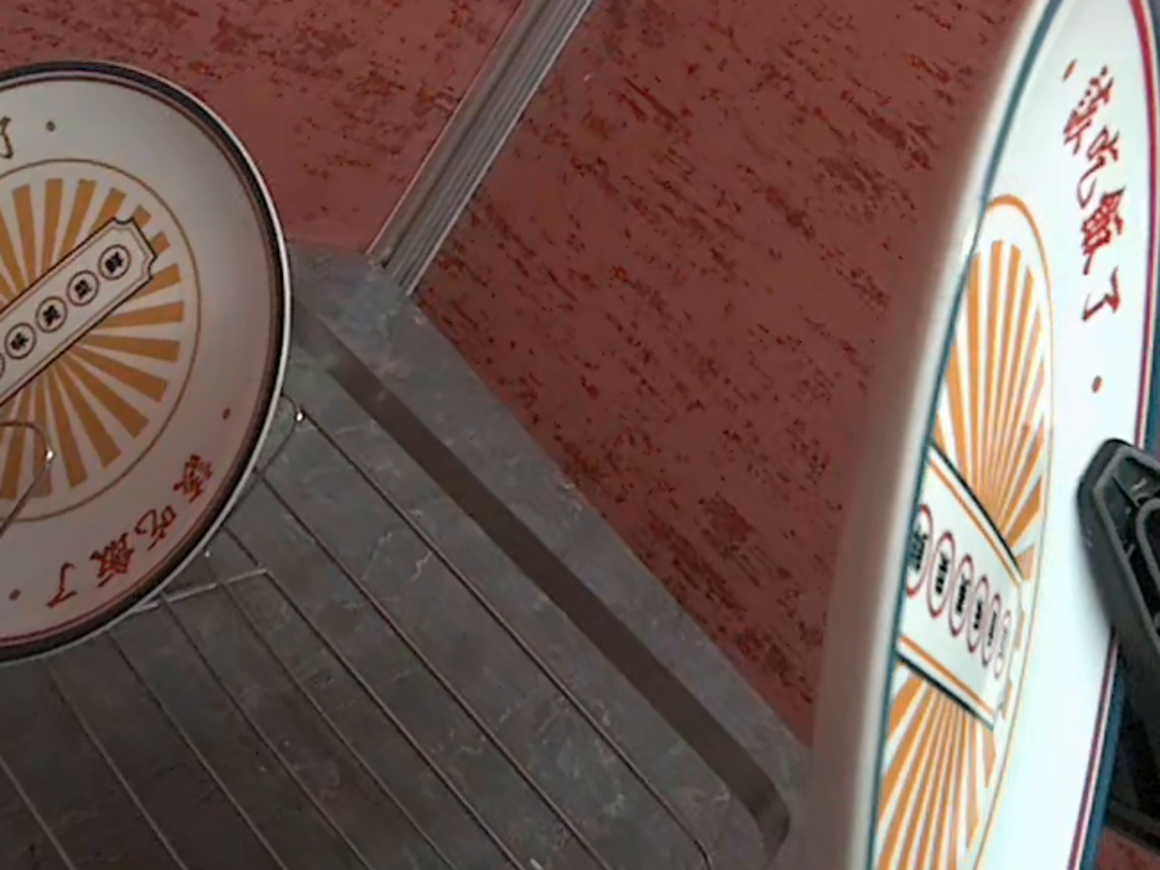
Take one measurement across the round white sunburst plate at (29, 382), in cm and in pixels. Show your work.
Real size ≈ 17.8 cm
Opposite edges: (6, 656), (56, 64)
Size in pixels = √((56 - 6)² + (656 - 64)²) = 594 px
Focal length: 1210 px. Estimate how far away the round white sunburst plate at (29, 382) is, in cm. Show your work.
Depth = focal length · real size / size in pixels = 1210 · 17.8 / 594 = 36.3 cm
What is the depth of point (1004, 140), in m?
0.152
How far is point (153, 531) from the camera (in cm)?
36.2
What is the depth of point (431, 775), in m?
0.492
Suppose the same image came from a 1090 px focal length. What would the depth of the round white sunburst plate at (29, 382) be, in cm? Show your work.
Depth = focal length · real size / size in pixels = 1090 · 17.8 / 594 = 32.7 cm
